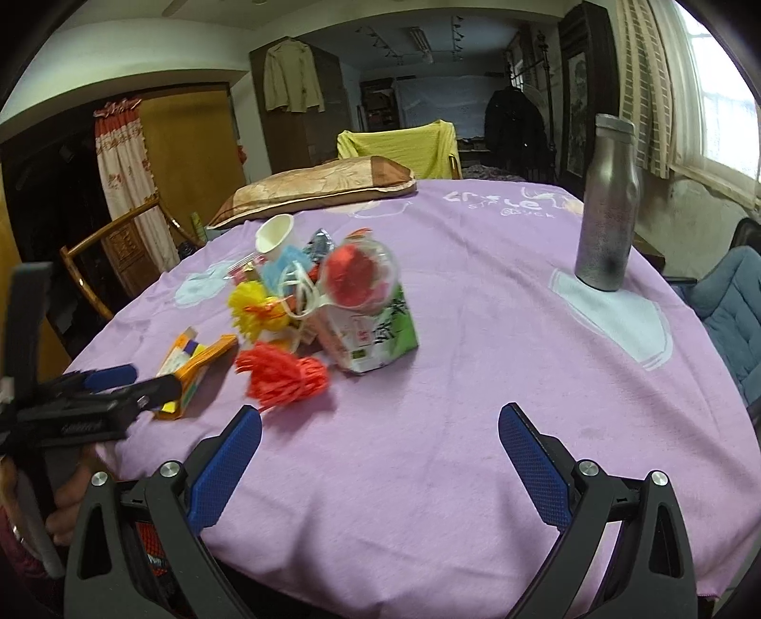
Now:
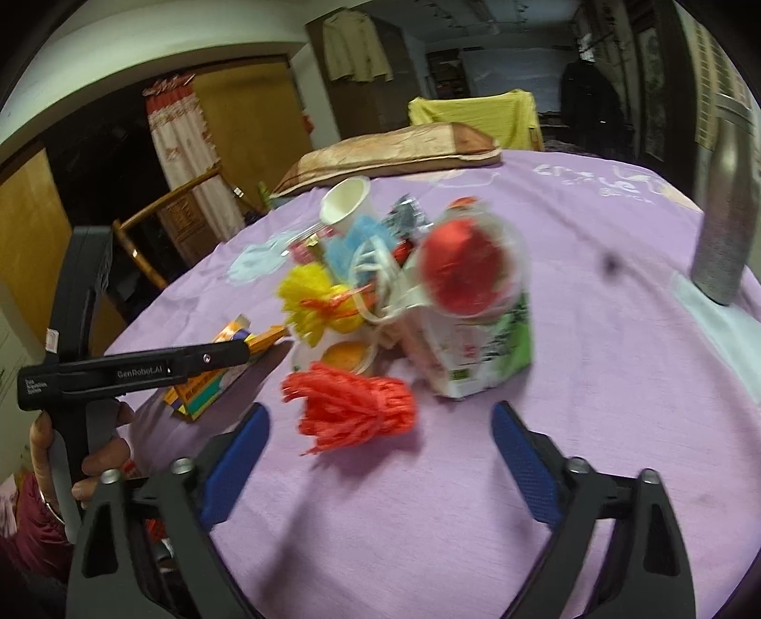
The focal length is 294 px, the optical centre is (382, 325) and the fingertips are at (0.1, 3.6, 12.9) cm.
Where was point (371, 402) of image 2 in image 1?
[296, 369]
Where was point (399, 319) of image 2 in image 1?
[312, 315]
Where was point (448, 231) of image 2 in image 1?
[341, 252]
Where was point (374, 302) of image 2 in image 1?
[296, 306]
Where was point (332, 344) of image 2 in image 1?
[267, 340]
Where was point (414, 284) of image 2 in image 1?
[323, 292]
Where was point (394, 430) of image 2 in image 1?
[313, 392]
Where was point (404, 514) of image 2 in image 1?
[327, 450]
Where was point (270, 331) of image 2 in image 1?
[220, 340]
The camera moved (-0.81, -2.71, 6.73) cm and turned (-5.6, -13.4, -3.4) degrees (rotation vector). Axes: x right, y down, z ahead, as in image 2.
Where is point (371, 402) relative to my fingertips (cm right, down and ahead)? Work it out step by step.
Same point in image 1: (296, 369)
Lens distortion: small
Corrected for the turn = (296, 369) rotated by (5.6, 13.4, 3.4) degrees = (366, 336)
Parallax in y = 336 - 402 = -66 px
Pixels from centre = 336 - 325 = 11 px
Depth = (focal length * move down - pixels from centre * move ahead) / parallax = (294 * (-2.71) - 11 * 6.73) / (-66) = (-796.74 - 74.03) / (-66) = -870.77 / (-66) = 13.2 cm
Right of the camera = (x - centre x) * depth / focal length = (371 - 382) * 13.2 / 294 = -0.5 cm
Down from the camera = (y - centre y) * depth / focal length = (402 - 325) * 13.2 / 294 = 3.5 cm
Offset = (right, down, depth) - fingertips = (-0.5, 3.5, 13.2) - (0.1, 3.6, 12.9) = (-0.6, -0.1, 0.3) cm
Between the fingers? yes
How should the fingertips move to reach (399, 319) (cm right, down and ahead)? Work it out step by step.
Same point in image 1: (312, 315)
Lens distortion: small
Corrected for the turn = (312, 315) rotated by (5.6, 13.4, 3.4) degrees = (383, 285)
Parallax in y = 285 - 319 = -34 px
Pixels from centre = 285 - 325 = -40 px
Depth = (focal length * move down - pixels from centre * move ahead) / parallax = (294 * (-2.71) - (-40) * 6.73) / (-34) = (-796.74 - (-269.2)) / (-34) = -527.54 / (-34) = 15.5 cm
Right of the camera = (x - centre x) * depth / focal length = (399 - 382) * 15.5 / 294 = 0.9 cm
Down from the camera = (y - centre y) * depth / focal length = (319 - 325) * 15.5 / 294 = -0.3 cm
Offset = (right, down, depth) - fingertips = (0.9, -0.3, 15.5) - (0.1, 3.6, 12.9) = (0.8, -3.9, 2.6) cm
Between the fingers? no
